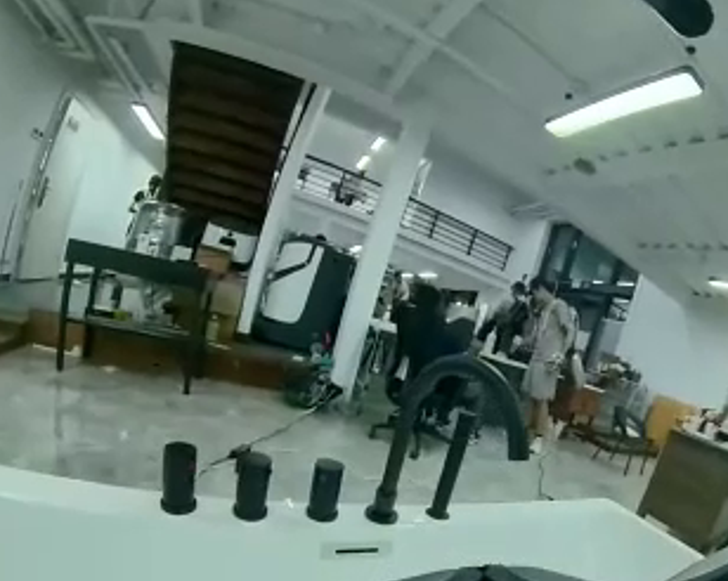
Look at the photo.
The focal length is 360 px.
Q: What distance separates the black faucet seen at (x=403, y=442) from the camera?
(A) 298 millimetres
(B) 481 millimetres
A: B
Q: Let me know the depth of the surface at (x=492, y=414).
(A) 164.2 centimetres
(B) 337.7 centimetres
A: B
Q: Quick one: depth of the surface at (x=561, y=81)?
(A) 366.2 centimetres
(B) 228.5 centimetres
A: B
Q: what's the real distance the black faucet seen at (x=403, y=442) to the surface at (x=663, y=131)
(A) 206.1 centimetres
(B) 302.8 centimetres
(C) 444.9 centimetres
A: B
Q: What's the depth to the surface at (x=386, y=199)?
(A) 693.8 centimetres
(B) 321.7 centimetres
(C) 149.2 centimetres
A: B
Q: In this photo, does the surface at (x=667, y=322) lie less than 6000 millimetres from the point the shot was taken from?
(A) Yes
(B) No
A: A
